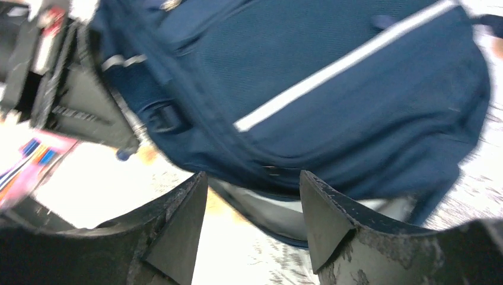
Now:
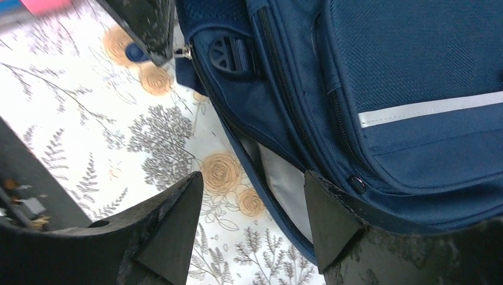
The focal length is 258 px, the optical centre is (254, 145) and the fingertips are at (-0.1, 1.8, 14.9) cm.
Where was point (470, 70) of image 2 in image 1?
[334, 39]
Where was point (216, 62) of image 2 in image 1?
[153, 128]
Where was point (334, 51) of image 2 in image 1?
[210, 89]
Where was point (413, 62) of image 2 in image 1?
[275, 63]
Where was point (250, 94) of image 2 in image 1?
[193, 137]
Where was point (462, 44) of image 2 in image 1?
[321, 23]
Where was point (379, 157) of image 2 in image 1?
[264, 145]
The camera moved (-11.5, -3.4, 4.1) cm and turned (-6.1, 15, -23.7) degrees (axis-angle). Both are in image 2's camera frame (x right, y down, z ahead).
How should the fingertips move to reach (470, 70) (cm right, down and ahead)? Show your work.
Match in image 1: (334, 39)
Lens distortion: small
Without the rotation = (334, 39) rotated by (6.1, -15, 23.7) degrees = (308, 42)
Parallax in x = 308 − 470 = -162 px
Pixels from centre = 308 − 254 = 54 px
Depth = (focal length × move right − pixels from centre × move ahead) ÷ parallax = (258 × (-11.5) − 54 × 4.1) ÷ (-162) = (-2967 − 221.4) ÷ (-162) = -3188.4 ÷ (-162) = 19.7 cm
Right of the camera ≈ 16.8 cm
Down from the camera ≈ -5.8 cm
From the fingertips = (right, down, depth) − fingertips = (16.8, -5.8, 19.7) − (-0.1, 1.8, 14.9) = (16.9, -7.6, 4.8) cm
If I closed now, would that point be between the fingertips? no
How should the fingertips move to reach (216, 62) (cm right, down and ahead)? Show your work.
Match in image 1: (153, 128)
Lens distortion: small
Without the rotation = (153, 128) rotated by (6.1, -15, 23.7) degrees = (88, 34)
Parallax in x = 88 − 216 = -128 px
Pixels from centre = 88 − 254 = -166 px
Depth = (focal length × move right − pixels from centre × move ahead) ÷ parallax = (258 × (-11.5) − (-166) × 4.1) ÷ (-128) = (-2967 − (-680.6)) ÷ (-128) = -2286.4 ÷ (-128) = 17.9 cm
Right of the camera = (x − centre x) × depth ÷ focal length = (216 − 254) × 17.9 ÷ 258 = -2.6 cm
Down from the camera = (y − centre y) × depth ÷ focal length = (62 − 145) × 17.9 ÷ 258 = -5.8 cm
From the fingertips = (right, down, depth) − fingertips = (-2.6, -5.8, 17.9) − (-0.1, 1.8, 14.9) = (-2.5, -7.6, 3.0) cm
If I closed now, would that point be between the fingertips? no
